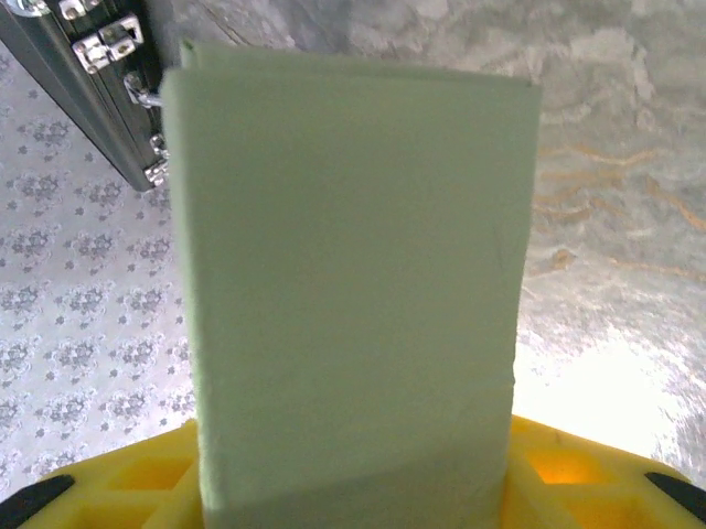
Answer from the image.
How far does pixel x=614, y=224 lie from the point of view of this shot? 0.114 m
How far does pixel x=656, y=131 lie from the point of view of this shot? 0.090 m
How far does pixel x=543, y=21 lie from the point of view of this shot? 0.092 m
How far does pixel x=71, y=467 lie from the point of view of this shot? 0.067 m
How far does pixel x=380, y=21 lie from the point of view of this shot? 0.127 m
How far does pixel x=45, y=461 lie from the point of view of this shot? 0.656 m
